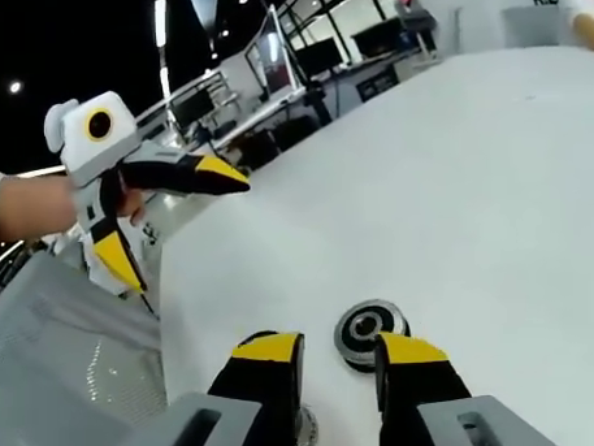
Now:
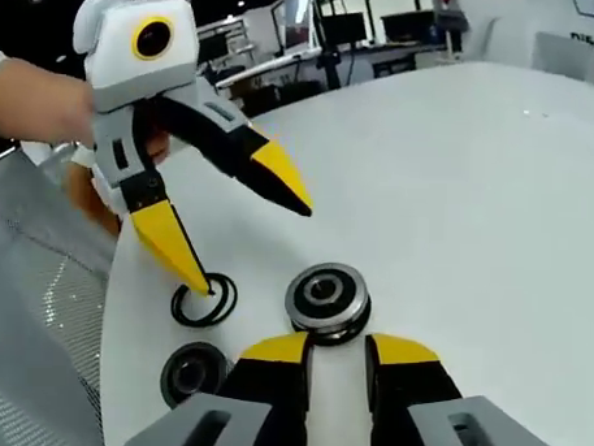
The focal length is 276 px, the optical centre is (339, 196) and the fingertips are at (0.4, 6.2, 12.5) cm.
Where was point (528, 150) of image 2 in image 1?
[519, 137]
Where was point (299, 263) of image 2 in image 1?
[339, 305]
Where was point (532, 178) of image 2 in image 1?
[528, 165]
